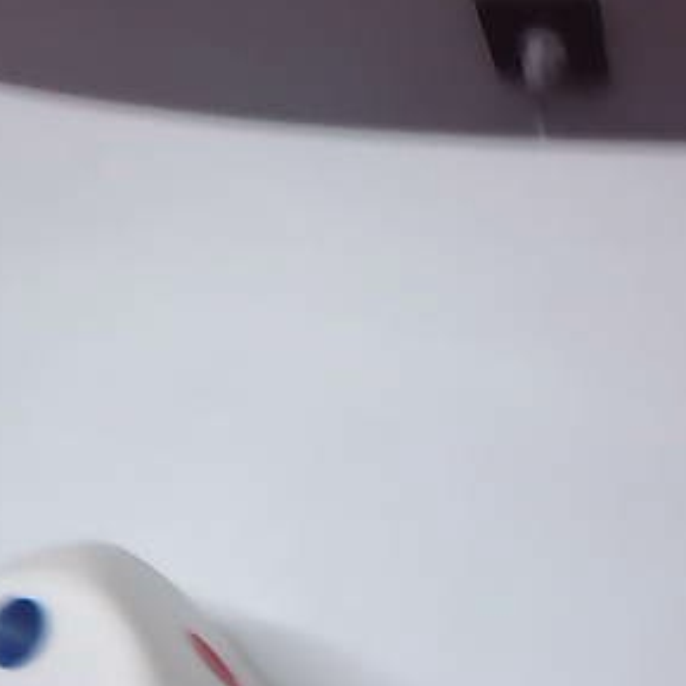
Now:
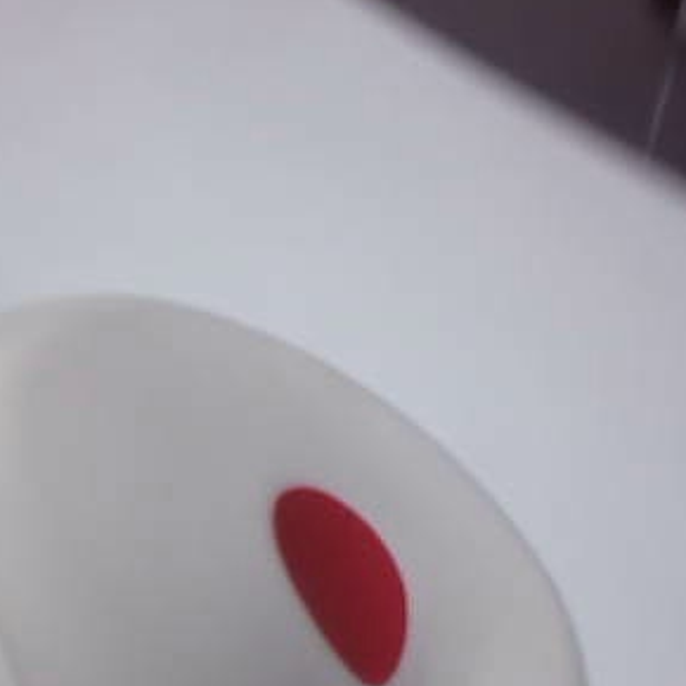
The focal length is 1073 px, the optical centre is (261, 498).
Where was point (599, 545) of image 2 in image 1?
[494, 491]
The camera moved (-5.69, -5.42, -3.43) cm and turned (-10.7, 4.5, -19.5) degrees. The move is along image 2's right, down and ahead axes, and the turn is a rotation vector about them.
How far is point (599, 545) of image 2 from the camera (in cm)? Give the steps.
In image 1: (494, 491)
Lens distortion: small
With the camera's turn undone = (494, 491) rotated by (10.7, -4.5, 19.5) degrees = (434, 358)
Shift in y = 358 - 545 = -187 px
Pixels from centre = 358 - 498 = -140 px
Depth = (focal length × move down - pixels from centre × move ahead) / shift = (1073 × (-5.42) - (-140) × (-3.43)) / (-187) = (-5815.66 - 480.2) / (-187) = -6295.86 / (-187) = 33.7 cm
